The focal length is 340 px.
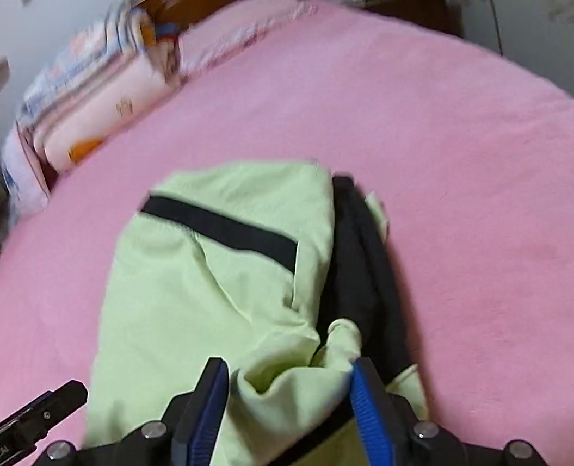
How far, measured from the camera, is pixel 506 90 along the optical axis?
1.106ft

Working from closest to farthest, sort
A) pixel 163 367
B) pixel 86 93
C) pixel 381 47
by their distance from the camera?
1. pixel 163 367
2. pixel 381 47
3. pixel 86 93

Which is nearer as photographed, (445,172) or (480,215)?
(480,215)

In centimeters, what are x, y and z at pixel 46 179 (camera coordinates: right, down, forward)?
(-103.9, -27.1, 116.0)

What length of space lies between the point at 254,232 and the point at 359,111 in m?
0.275

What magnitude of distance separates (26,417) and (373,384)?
0.678 feet

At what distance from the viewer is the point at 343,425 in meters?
0.158

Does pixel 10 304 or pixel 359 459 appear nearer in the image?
pixel 359 459

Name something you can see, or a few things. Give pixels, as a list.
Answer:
- nightstand (412, 2)

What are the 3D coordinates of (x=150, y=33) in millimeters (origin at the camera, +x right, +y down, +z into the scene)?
(-570, -874, 1150)

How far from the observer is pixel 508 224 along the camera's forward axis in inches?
8.59

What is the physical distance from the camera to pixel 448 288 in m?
0.209

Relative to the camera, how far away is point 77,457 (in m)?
0.056

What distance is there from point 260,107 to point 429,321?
53.5 cm

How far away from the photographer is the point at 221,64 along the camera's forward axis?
111.5 centimetres

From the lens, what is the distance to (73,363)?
360 millimetres

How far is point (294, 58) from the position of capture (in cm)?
76.8

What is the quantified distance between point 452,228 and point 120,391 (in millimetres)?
299
